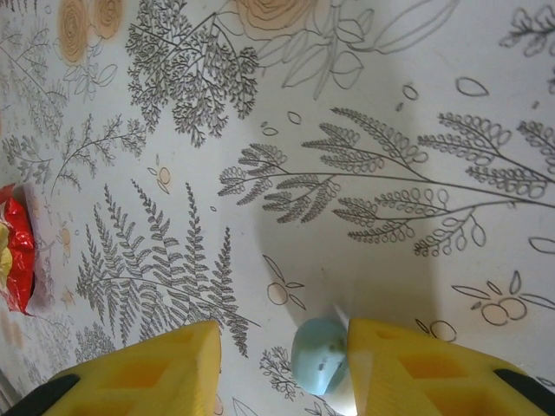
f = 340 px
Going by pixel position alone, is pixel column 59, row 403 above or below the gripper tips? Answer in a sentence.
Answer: In the frame, pixel column 59, row 403 is below the gripper tips.
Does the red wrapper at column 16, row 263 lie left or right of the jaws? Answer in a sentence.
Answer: To reach the red wrapper at column 16, row 263, the hand has to go left.
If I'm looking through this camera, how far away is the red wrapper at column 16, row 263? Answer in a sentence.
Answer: Seen from the camera, the red wrapper at column 16, row 263 lies at a depth of 25.3 centimetres.
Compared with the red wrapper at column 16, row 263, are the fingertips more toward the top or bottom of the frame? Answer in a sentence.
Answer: The fingertips are closer to the bottom edge than the red wrapper at column 16, row 263.
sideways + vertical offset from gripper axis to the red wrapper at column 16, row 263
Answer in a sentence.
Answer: The alignment correction needed for the red wrapper at column 16, row 263 in the tool frame is 20.0 centimetres to the left and 7.3 centimetres down.
